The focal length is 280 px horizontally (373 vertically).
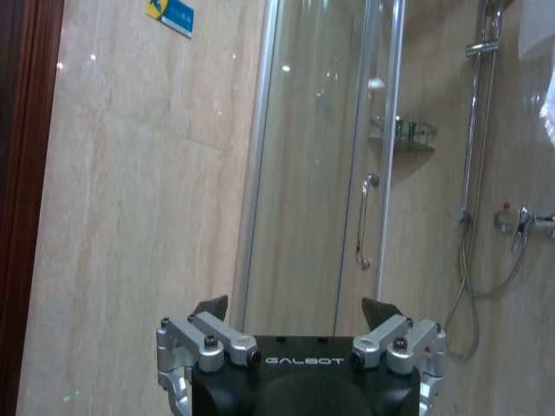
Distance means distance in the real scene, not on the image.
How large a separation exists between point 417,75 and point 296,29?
0.77 m

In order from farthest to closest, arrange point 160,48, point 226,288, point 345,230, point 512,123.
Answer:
point 512,123 → point 226,288 → point 160,48 → point 345,230

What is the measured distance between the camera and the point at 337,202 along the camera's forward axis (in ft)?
2.10

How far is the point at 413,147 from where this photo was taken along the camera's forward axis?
1300 mm

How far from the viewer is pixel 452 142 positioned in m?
1.18

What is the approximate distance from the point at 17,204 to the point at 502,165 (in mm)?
1422

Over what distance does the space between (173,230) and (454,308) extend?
3.505ft

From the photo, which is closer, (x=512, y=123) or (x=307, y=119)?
(x=307, y=119)

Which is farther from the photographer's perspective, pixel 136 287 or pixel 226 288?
pixel 226 288

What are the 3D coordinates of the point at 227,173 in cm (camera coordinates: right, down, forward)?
(-15.9, -8.4, 83.8)

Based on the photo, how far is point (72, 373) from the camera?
2.055ft

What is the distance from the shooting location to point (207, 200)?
31.62 inches

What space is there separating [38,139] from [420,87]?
4.584 ft

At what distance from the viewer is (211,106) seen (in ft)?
2.62

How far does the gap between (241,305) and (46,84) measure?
0.61 metres

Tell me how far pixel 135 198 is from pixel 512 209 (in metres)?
1.22

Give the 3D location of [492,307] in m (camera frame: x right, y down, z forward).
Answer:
(0.773, 0.263, 1.027)

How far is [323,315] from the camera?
638 millimetres

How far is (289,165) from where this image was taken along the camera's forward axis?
0.80 metres

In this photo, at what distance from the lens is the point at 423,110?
1.29m

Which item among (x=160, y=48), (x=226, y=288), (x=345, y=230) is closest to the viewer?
(x=345, y=230)

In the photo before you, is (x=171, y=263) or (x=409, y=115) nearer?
(x=171, y=263)

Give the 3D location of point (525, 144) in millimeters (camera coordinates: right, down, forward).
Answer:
(866, -178, 992)
